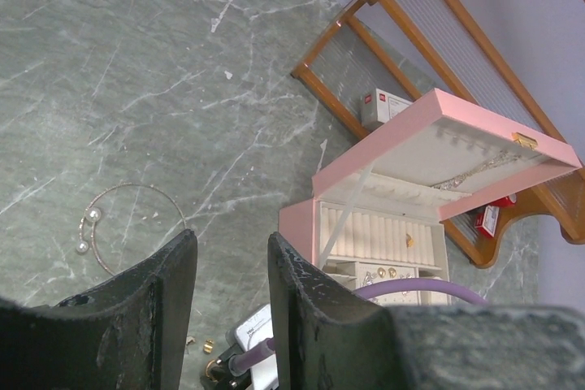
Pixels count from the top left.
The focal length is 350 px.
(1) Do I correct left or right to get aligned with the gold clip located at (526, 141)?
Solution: Right.
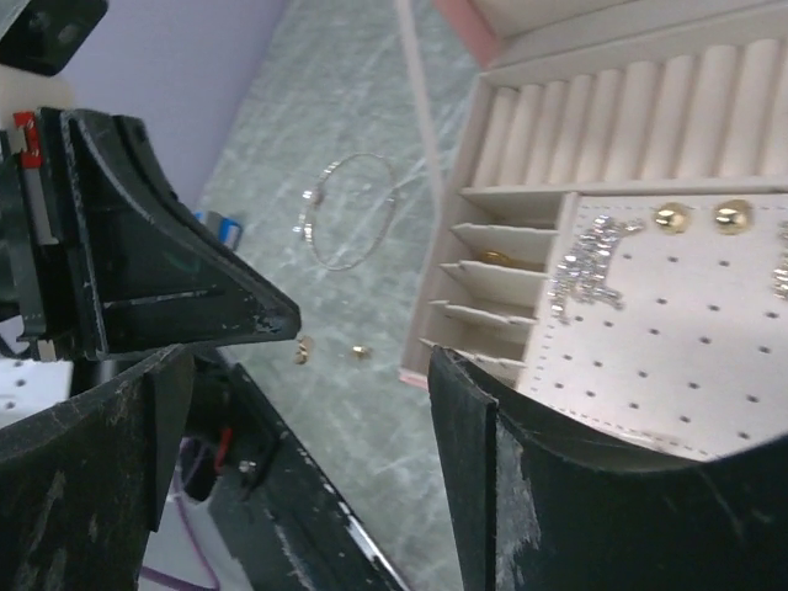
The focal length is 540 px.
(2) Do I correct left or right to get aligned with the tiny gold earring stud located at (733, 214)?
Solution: Right.
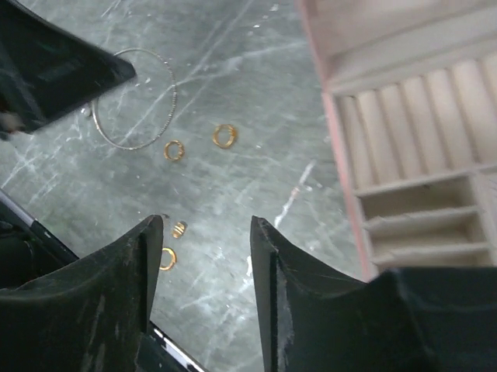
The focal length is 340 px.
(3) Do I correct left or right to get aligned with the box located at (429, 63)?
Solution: Right.
